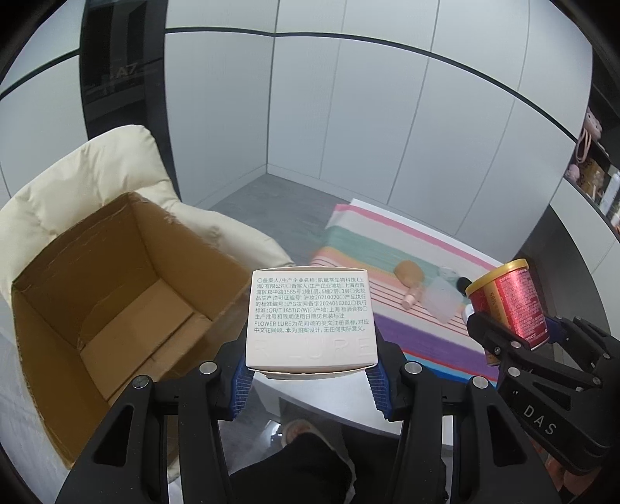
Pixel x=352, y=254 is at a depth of 50.5cm.
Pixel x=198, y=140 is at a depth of 99.9cm.
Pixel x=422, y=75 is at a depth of 79.5cm.
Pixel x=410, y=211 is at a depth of 132.6cm.
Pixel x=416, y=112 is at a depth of 94.6cm.
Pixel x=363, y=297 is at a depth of 9.6cm.
